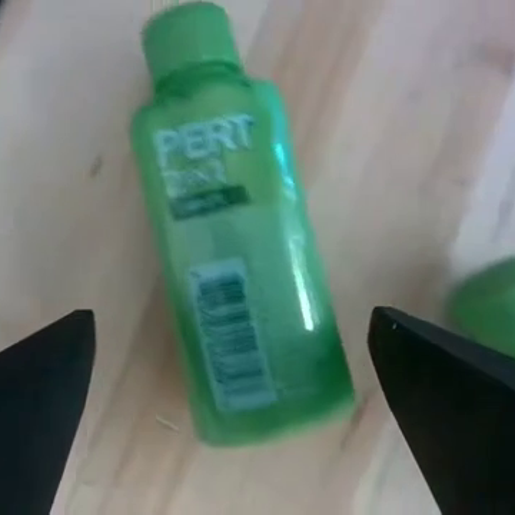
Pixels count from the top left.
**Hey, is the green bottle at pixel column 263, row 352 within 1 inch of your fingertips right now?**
Yes

